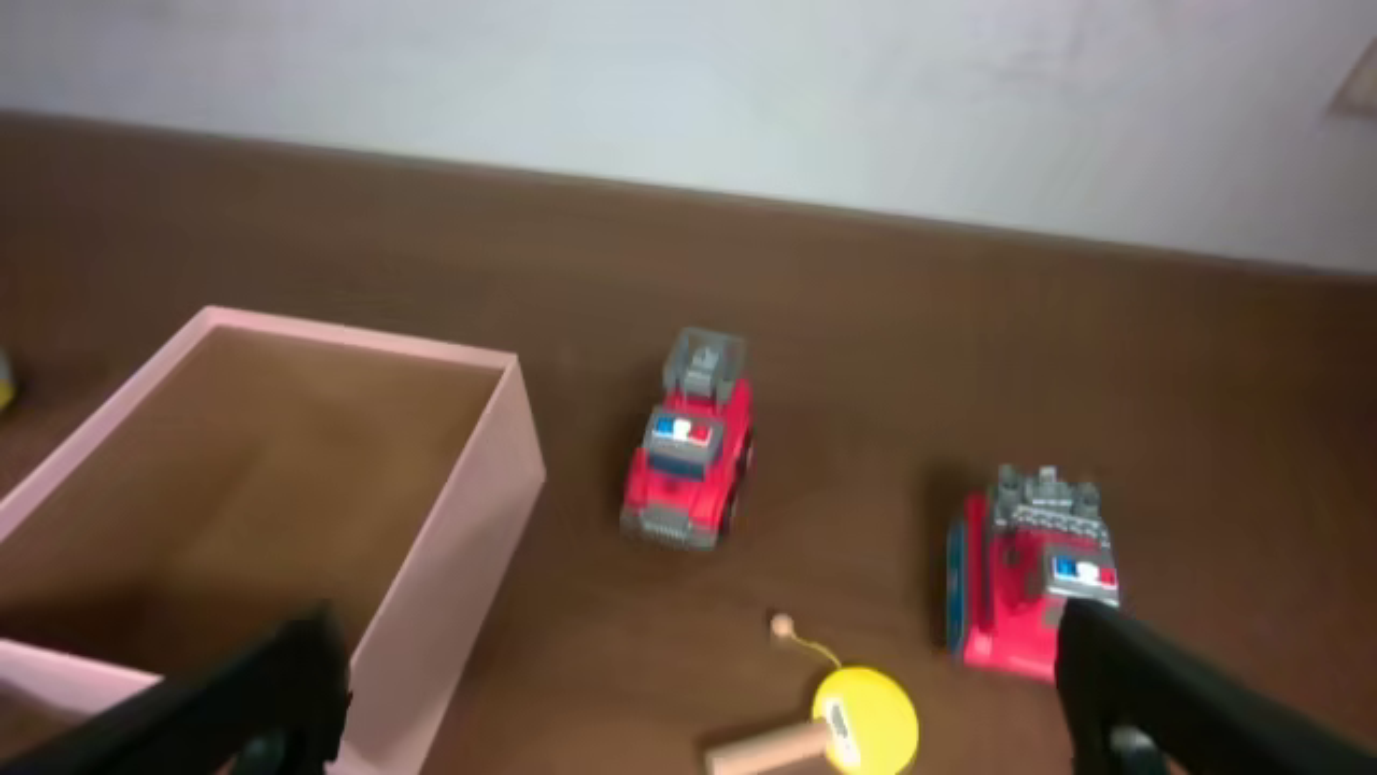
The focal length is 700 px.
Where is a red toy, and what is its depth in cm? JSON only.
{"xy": [691, 463], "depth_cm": 36.6}
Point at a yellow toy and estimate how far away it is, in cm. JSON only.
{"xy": [857, 733], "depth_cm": 32.4}
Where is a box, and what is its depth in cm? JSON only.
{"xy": [304, 470], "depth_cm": 43.2}
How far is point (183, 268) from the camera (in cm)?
57.5
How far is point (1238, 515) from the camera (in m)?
0.417
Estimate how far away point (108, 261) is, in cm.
57.9
